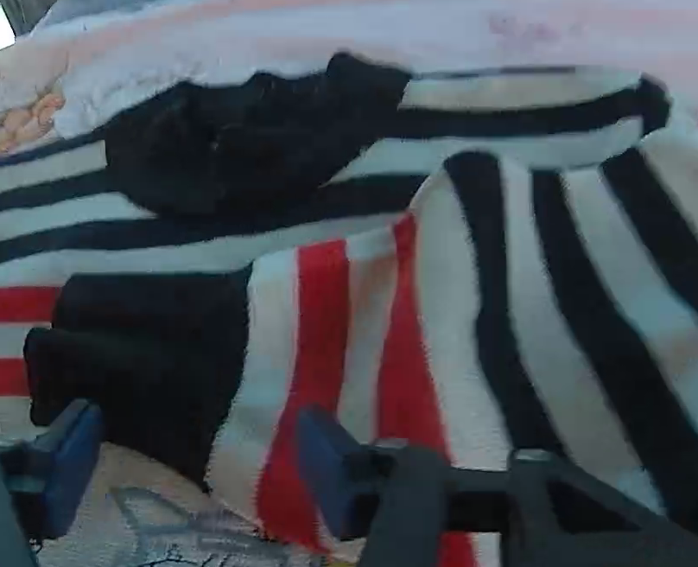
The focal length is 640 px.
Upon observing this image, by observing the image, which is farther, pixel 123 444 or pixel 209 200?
pixel 209 200

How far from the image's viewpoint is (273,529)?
0.166 m

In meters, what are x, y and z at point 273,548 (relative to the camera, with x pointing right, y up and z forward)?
(-0.018, -0.073, 0.166)

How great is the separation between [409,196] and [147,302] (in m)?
0.105

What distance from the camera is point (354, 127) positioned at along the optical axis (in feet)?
0.922

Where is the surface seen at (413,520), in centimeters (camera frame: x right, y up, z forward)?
(0.9, -3.0, 7.8)

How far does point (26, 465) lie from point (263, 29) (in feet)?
1.097

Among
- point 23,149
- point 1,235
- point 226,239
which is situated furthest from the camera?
point 23,149

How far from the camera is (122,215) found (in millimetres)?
281

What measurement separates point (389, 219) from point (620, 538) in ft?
0.589

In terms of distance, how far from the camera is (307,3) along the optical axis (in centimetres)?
38.0

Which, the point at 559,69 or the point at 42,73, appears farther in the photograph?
the point at 42,73

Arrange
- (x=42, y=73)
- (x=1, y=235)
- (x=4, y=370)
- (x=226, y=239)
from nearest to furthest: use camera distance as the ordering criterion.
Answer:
(x=4, y=370) → (x=226, y=239) → (x=1, y=235) → (x=42, y=73)

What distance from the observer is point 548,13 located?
0.323m

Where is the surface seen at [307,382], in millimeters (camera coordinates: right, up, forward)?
(-12, -29, 188)

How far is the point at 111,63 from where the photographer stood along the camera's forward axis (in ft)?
1.274

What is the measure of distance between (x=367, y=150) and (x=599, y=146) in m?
0.099

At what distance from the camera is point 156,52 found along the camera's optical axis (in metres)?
0.380

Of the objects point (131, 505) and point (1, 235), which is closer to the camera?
point (131, 505)

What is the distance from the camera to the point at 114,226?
27.4cm

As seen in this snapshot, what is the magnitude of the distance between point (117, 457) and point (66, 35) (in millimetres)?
367

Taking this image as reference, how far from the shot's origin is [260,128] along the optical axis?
0.946 feet

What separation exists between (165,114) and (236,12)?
0.393ft
